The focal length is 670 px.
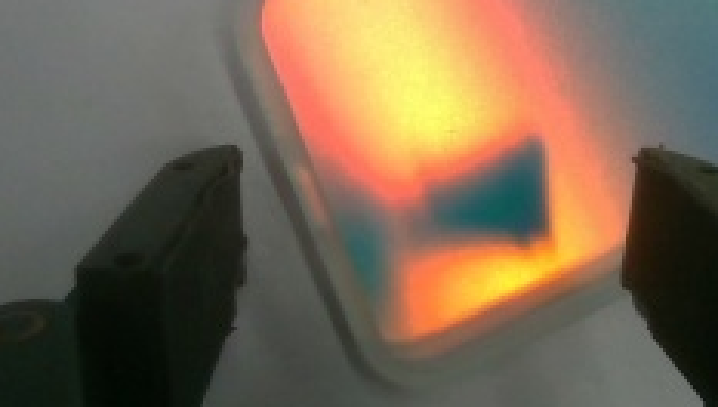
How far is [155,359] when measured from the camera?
66 mm

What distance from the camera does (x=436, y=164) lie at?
4.61 inches

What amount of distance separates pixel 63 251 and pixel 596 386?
97 mm

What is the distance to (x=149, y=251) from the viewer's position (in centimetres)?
6.7

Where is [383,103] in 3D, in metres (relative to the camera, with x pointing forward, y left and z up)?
(0.114, -0.004, 0.017)

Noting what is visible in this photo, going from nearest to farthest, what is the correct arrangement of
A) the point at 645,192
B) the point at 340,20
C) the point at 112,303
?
1. the point at 112,303
2. the point at 645,192
3. the point at 340,20

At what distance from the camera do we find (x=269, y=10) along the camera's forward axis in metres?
0.11

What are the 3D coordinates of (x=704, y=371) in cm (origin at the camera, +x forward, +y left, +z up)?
(7.7, -4.0, -1.9)

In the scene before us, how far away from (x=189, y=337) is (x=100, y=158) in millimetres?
49

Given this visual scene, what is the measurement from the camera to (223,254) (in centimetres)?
8.5

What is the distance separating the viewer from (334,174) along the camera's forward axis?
114mm

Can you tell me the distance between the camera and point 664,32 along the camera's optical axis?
123 millimetres

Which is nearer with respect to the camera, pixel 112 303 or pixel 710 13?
pixel 112 303

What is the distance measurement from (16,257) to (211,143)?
0.04 m

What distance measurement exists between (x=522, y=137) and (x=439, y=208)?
2.0 centimetres

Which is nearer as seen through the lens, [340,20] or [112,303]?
[112,303]

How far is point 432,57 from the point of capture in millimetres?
115

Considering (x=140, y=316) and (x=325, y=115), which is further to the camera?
(x=325, y=115)

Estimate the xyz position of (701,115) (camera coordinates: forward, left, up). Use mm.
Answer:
(126, -66, 17)

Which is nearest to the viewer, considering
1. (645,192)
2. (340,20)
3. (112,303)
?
(112,303)

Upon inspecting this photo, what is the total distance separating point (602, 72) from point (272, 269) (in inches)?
2.74

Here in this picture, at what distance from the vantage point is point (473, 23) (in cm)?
11.6

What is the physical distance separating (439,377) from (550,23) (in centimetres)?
6.7
